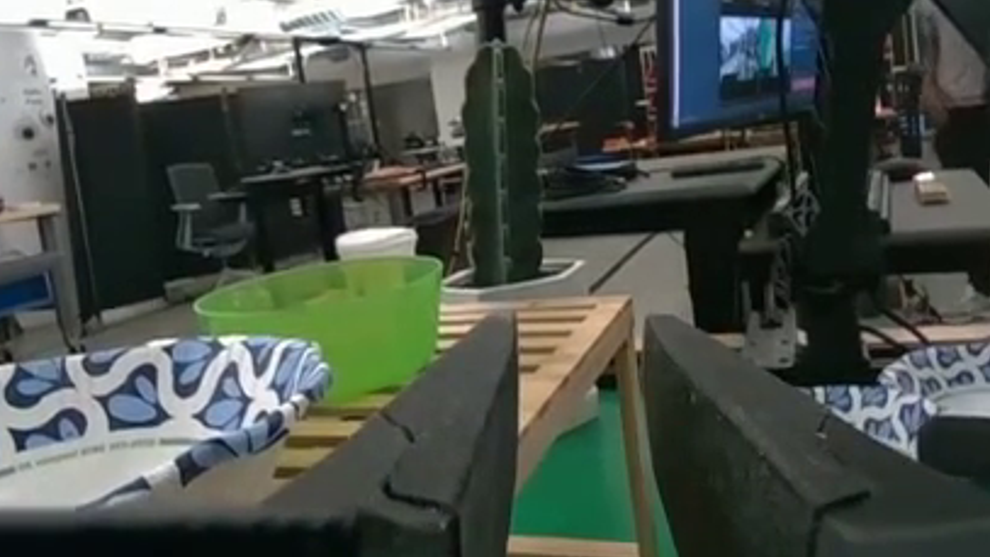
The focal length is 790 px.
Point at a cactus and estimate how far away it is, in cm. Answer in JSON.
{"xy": [499, 115], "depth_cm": 70.5}
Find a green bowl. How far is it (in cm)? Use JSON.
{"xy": [353, 302], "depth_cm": 33.7}
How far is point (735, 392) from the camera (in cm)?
8.0
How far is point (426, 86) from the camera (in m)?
5.499
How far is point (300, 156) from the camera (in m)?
5.232
